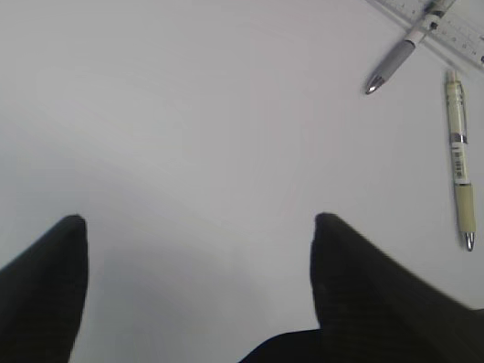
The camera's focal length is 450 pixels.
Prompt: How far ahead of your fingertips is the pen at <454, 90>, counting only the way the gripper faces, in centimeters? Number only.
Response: 24.4

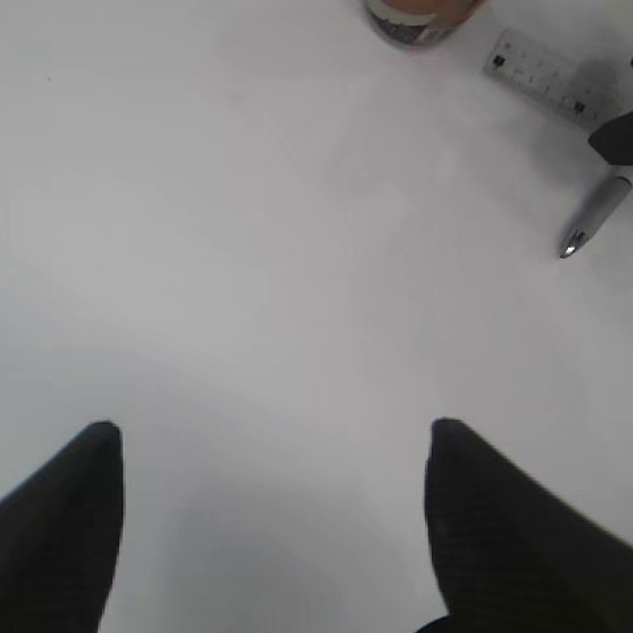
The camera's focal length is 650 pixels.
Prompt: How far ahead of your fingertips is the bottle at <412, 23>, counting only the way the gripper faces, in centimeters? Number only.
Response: 23.7

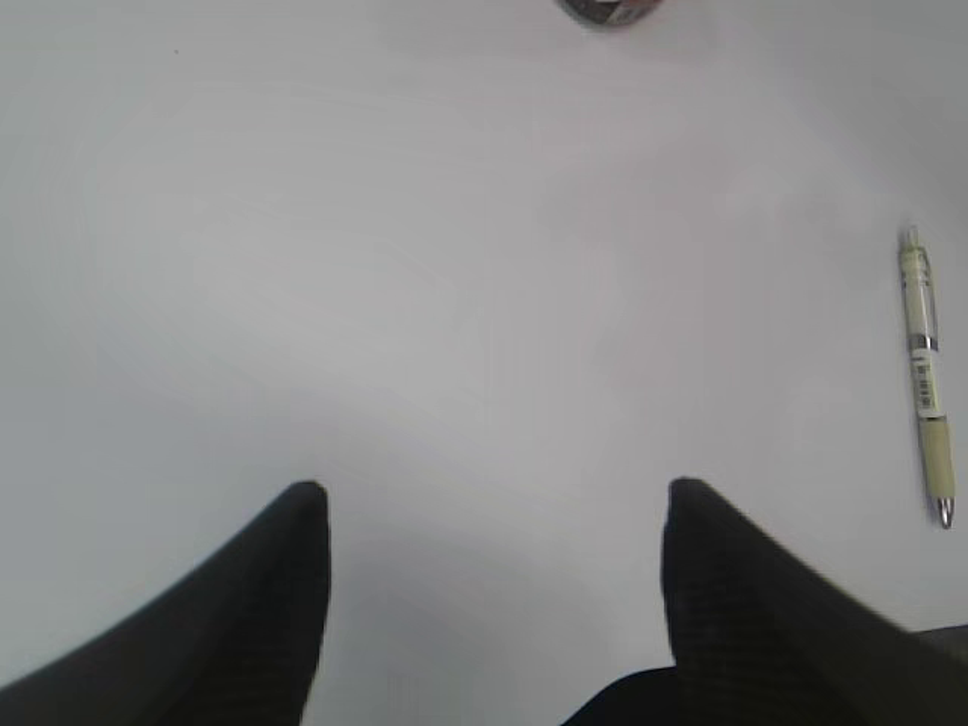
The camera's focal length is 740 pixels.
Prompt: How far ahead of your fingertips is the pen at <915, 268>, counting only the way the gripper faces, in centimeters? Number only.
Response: 24.5

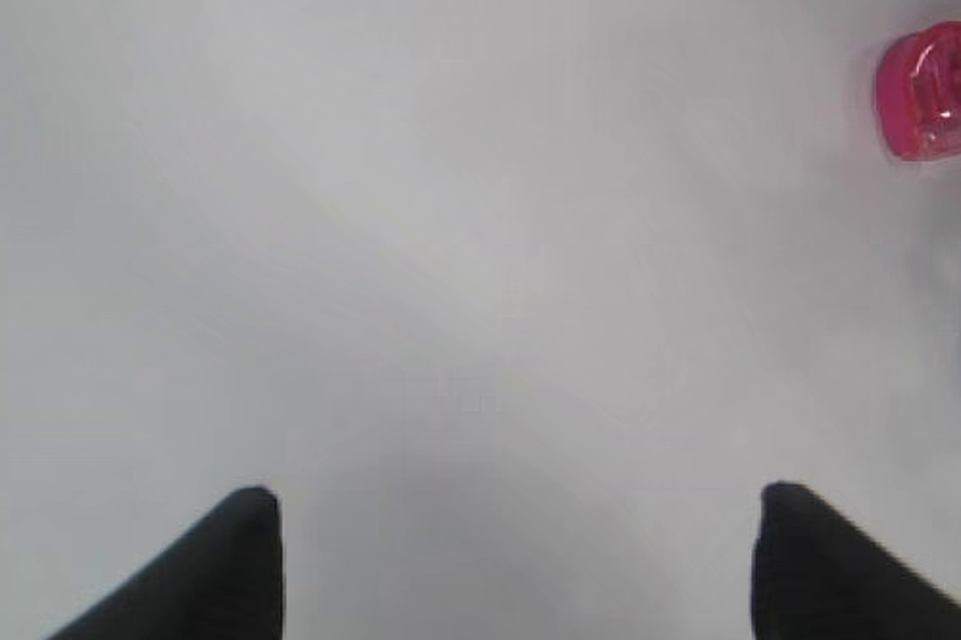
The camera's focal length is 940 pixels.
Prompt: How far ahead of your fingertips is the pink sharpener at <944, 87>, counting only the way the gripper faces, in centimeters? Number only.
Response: 20.3

